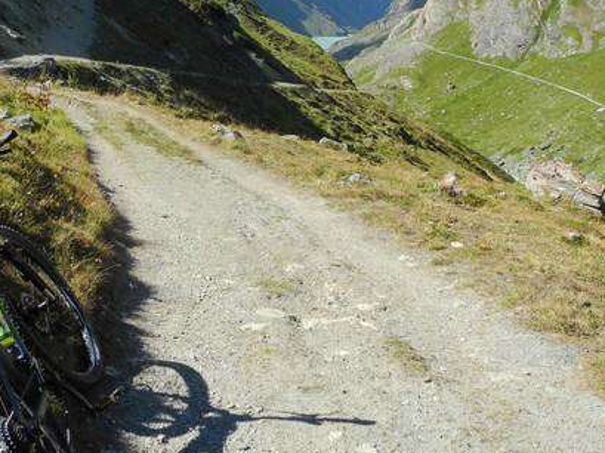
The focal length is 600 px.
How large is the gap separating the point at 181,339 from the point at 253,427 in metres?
2.62

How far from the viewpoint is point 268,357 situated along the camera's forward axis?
976cm

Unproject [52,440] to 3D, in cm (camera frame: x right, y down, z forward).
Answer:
(-229, 195, 553)

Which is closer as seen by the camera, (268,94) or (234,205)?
(234,205)

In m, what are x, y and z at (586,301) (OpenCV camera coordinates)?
(5.45, 1.41, 12.06)

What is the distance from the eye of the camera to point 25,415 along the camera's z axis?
17.6ft

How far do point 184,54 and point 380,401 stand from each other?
63.8m

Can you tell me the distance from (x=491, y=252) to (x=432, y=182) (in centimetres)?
855

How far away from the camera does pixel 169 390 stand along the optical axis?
8.58 metres

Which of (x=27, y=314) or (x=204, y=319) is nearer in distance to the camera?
(x=27, y=314)

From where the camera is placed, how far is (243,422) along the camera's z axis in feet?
26.3

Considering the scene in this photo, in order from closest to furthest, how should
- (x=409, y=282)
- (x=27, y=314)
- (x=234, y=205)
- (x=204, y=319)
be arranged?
(x=27, y=314), (x=204, y=319), (x=409, y=282), (x=234, y=205)

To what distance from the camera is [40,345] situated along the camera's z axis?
22.6 feet

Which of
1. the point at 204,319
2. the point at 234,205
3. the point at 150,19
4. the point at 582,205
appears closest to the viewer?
the point at 204,319

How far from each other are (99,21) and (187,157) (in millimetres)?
42522

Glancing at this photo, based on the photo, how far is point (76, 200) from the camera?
43.9 ft

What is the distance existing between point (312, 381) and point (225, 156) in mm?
17759

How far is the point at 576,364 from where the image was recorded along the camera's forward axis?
1007 centimetres

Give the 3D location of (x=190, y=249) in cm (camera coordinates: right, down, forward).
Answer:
(-270, 54, 1434)

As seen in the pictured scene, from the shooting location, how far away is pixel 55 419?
6890 millimetres

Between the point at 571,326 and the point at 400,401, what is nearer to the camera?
the point at 400,401

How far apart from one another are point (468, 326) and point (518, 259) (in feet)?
11.7

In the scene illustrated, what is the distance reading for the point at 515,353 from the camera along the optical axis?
34.5 ft
